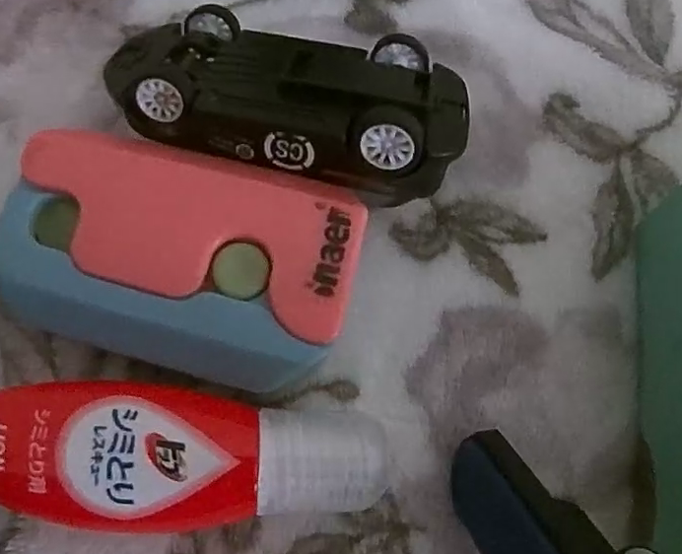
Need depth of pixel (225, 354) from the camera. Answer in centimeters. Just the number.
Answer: 10.2
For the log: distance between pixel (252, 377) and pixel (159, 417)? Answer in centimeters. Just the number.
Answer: 1.8
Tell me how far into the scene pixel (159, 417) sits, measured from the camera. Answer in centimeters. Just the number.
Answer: 9.5
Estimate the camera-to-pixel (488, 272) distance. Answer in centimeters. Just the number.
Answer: 13.1
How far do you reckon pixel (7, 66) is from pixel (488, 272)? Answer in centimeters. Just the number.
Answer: 12.9
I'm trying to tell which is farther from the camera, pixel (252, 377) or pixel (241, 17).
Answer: pixel (241, 17)
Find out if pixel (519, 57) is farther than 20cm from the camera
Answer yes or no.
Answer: no
